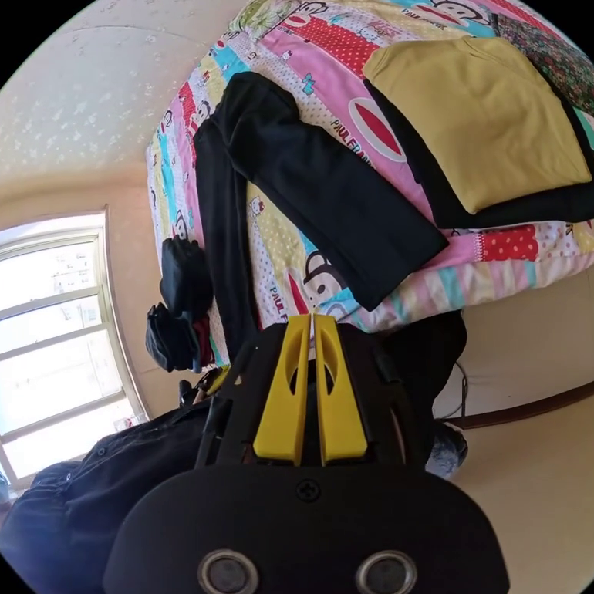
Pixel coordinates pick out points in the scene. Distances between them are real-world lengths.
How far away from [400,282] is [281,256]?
0.306 m

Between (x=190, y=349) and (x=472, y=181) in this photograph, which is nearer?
(x=472, y=181)

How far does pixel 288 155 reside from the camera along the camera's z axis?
1.578 feet

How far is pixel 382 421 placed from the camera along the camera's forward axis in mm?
60

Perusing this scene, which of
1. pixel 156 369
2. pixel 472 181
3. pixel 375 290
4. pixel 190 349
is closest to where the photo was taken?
pixel 472 181

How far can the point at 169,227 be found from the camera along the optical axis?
40.60 inches

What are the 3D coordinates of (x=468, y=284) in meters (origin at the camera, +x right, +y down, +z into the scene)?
(0.278, -0.029, 0.286)

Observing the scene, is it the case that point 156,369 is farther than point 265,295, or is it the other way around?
point 156,369

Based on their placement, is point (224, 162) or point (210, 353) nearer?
point (224, 162)

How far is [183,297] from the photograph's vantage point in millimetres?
774

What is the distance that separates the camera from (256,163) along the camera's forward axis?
0.547 metres

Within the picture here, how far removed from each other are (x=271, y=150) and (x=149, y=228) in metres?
1.602

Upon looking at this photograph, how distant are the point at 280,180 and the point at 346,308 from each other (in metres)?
0.357

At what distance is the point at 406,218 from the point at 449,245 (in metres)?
0.086

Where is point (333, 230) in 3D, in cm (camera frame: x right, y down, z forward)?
(7.5, -13.9, 43.6)

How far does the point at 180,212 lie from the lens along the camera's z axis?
3.040ft

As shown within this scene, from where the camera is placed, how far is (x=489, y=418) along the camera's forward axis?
738 millimetres

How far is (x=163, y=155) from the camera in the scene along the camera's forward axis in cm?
105.5

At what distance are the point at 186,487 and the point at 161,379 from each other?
177.3 centimetres

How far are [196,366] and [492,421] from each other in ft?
4.963

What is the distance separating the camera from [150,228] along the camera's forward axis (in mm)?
1569

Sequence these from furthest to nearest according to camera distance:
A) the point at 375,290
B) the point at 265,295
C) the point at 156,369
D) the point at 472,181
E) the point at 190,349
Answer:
the point at 156,369 > the point at 190,349 > the point at 265,295 > the point at 375,290 > the point at 472,181

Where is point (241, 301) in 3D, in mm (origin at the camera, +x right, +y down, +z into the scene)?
(-180, 12, 685)
